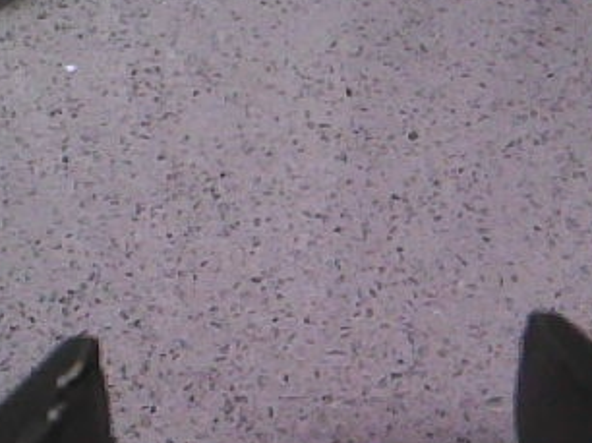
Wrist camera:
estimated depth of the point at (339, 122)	12.3 inches.
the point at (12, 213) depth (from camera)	11.5 inches.
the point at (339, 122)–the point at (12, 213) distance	4.2 inches.
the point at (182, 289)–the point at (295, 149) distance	2.3 inches.
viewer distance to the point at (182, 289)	11.1 inches.
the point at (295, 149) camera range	12.1 inches.
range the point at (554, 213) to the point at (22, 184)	6.5 inches.
